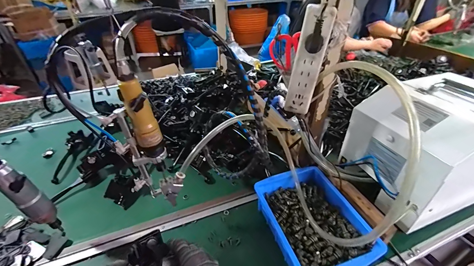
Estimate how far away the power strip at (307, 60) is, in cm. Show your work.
Opposite edges: (322, 4), (294, 113)
Real span across the line of sight ≈ 20.7 cm
Span in the image = √((322 − 294)² + (113 − 4)²) = 113 px
Focal length ≈ 230 px
Distance from the camera = focal length × real span ÷ span in the image = 230 × 20.7 ÷ 113 = 42.1 cm
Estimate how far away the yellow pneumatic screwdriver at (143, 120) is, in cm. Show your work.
Opposite edges: (120, 60), (160, 169)
Real span across the line of sight ≈ 18.9 cm
Span in the image = √((160 − 120)² + (169 − 60)²) = 116 px
Distance from the camera = focal length × real span ÷ span in the image = 230 × 18.9 ÷ 116 = 37.5 cm
